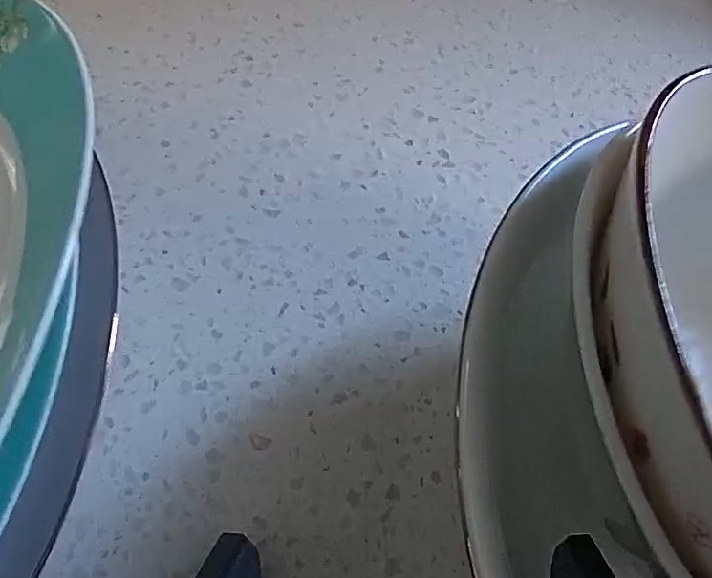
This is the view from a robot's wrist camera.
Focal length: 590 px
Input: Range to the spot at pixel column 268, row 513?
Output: It's 148 mm away.
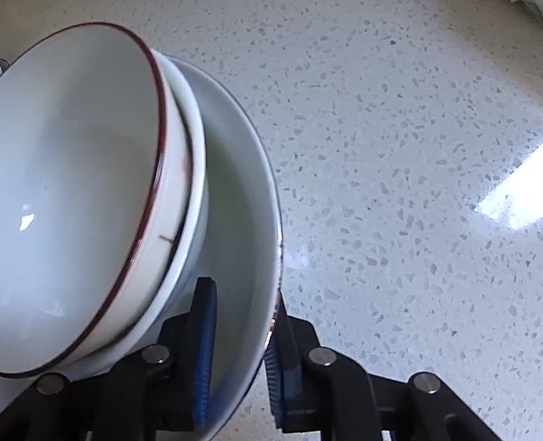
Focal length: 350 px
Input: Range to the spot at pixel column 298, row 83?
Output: It's 164 mm away.
